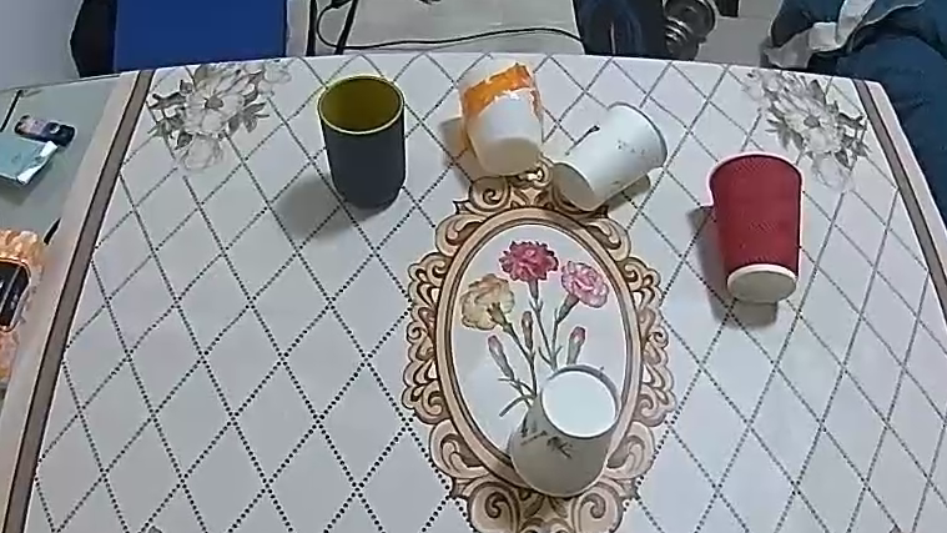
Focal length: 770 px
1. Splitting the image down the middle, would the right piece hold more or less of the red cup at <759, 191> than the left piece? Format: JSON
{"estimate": "more"}
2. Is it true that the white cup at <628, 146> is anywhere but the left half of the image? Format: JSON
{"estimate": "yes"}
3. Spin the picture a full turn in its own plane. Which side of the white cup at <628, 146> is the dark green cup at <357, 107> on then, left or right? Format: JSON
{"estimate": "left"}
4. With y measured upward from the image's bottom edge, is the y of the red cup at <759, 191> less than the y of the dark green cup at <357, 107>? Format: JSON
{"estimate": "yes"}
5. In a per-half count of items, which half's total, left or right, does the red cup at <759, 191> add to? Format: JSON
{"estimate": "right"}
